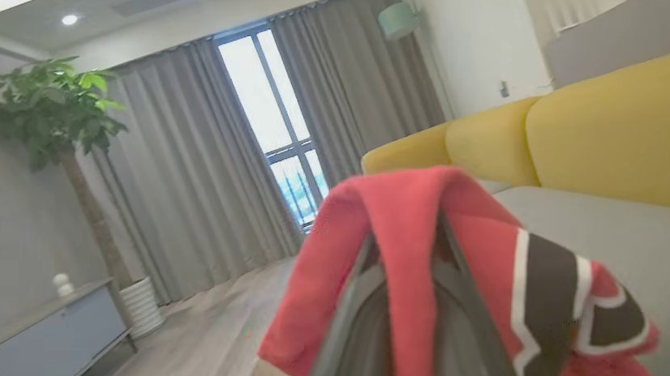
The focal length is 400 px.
the point at <464, 83> depth value (cm) ... 277
the point at <72, 347> depth value (cm) ... 216
the point at <2, 88> depth value (cm) ... 279
the point at <79, 233> depth value (cm) ... 309
the point at <32, 281> depth value (cm) ... 256
the point at <408, 149> depth value (cm) ... 273
the point at <157, 34> range from camera (cm) ... 351
